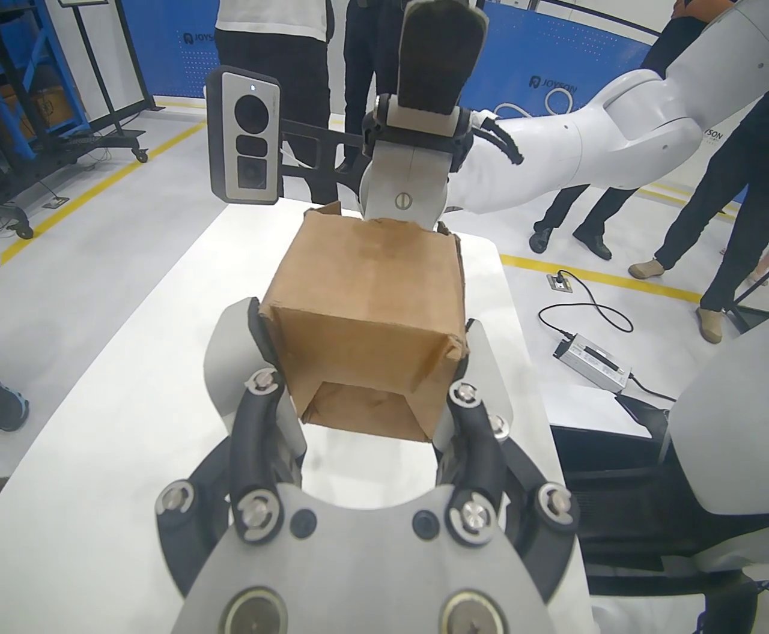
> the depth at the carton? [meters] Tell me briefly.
Roughly 0.107 m.
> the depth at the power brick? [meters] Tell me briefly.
Roughly 1.146 m.
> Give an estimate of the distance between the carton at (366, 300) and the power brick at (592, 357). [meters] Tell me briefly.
Close to 1.398 m.
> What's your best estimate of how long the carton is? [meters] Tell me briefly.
That's around 0.103 m.
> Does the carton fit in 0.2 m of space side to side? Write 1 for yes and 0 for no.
1
